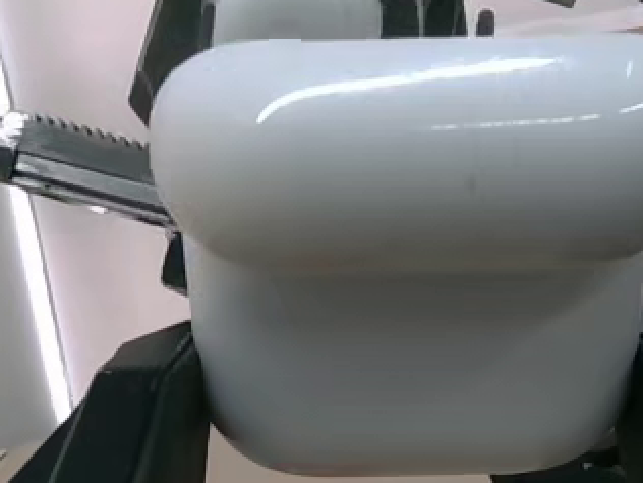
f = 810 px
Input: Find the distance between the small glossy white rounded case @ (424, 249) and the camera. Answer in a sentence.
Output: It's about 7.4 cm away.
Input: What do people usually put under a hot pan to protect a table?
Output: A trivet
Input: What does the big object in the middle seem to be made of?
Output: Smooth plastic or glazed ceramic
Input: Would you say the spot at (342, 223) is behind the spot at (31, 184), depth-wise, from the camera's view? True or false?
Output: false
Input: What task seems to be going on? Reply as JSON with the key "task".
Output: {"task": "gripping or holding an object"}
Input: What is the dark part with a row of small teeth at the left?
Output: It looks like a toothed part of the gripper's mechanism.
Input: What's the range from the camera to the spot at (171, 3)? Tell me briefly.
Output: Maybe 12.2 cm.
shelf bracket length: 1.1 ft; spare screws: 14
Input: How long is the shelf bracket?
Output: 1.1 ft
